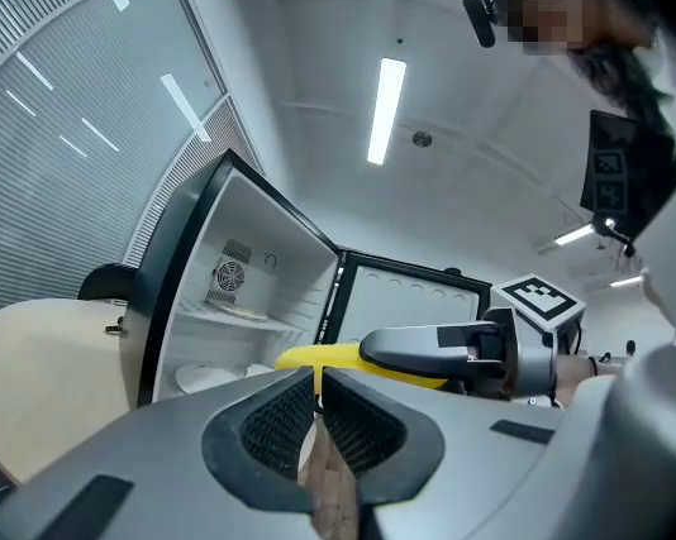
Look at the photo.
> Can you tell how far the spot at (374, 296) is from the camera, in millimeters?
501
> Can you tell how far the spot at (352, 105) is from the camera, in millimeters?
2053
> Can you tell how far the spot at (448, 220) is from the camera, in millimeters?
3038
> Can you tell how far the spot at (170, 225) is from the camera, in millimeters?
256
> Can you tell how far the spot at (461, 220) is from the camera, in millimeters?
3040
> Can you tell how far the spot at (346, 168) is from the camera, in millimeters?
3132
